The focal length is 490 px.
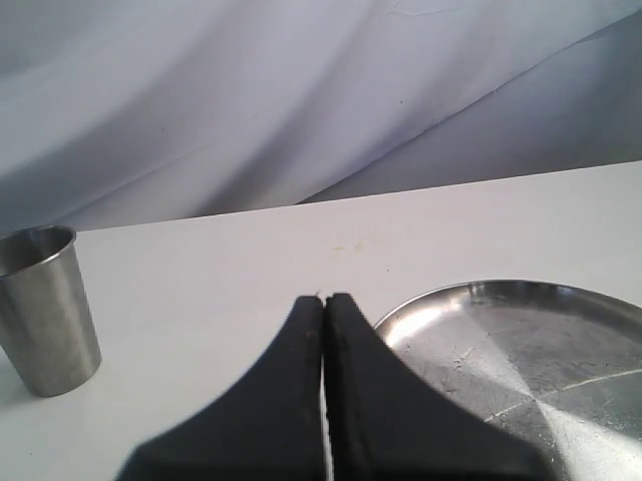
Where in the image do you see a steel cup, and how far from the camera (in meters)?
[45, 307], 0.360 meters

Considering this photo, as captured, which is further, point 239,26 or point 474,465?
point 239,26

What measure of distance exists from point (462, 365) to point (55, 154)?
0.658m

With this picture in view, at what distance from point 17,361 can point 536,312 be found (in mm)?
411

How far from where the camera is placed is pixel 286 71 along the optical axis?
78.0cm

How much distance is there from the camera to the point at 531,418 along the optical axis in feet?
1.070

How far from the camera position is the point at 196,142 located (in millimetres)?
801

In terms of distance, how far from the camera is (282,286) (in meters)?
0.517

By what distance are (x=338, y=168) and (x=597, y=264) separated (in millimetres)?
492

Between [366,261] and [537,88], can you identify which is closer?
[366,261]

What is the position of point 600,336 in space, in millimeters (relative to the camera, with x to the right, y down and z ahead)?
(213, 89, 378)

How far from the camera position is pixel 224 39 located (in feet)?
2.422

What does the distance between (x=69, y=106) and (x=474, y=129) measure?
0.663 m

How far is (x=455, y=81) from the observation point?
2.762 feet

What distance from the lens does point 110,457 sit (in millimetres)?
350

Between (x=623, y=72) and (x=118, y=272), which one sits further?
(x=623, y=72)

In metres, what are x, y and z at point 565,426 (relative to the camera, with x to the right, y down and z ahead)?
(0.158, 0.134, 0.321)

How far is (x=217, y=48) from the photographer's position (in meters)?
0.740
